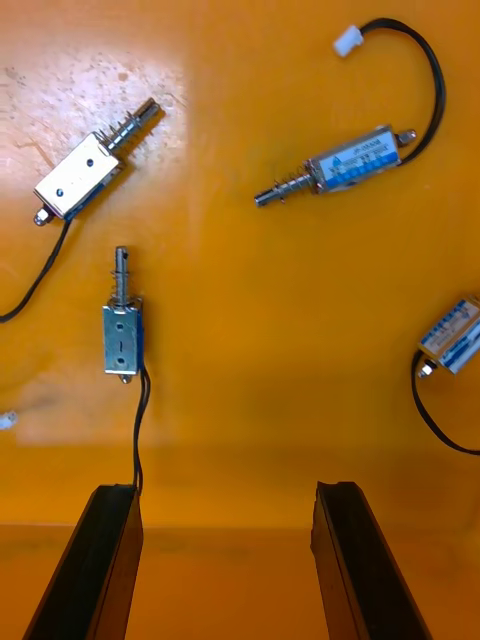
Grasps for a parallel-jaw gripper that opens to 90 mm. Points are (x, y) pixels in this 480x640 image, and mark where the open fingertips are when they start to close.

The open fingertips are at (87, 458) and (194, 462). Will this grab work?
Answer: No

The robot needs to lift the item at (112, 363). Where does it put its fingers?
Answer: [[89, 379], [173, 379]]

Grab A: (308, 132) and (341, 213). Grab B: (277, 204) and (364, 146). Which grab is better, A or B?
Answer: A

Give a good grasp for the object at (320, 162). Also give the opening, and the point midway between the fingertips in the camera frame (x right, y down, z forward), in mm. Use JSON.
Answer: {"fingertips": [[302, 125], [336, 223]], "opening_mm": 38, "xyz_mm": [34, -51, 149]}

